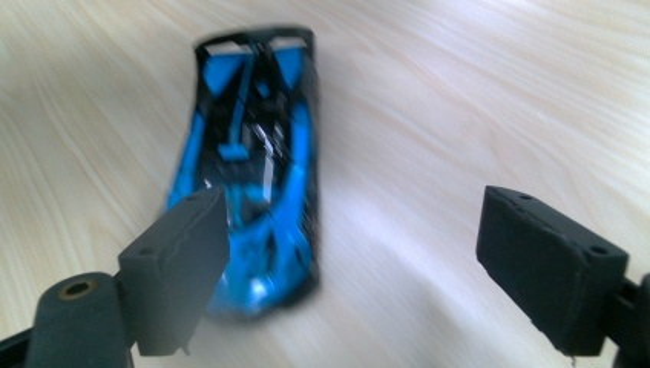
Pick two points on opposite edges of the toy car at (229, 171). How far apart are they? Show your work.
Real size ≈ 6.2 cm
Opposite edges: (178, 171), (316, 171)
Apparent size = 316 - 178 = 138 px
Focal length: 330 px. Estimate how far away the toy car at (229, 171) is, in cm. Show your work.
Depth = focal length · real size / apparent size = 330 · 6.2 / 138 = 14.8 cm
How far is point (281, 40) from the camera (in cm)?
18.0
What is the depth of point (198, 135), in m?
0.156
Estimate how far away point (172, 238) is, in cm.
6.7
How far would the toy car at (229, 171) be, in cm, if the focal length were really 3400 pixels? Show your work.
Depth = focal length · real size / apparent size = 3400 · 6.2 / 138 = 152.8 cm
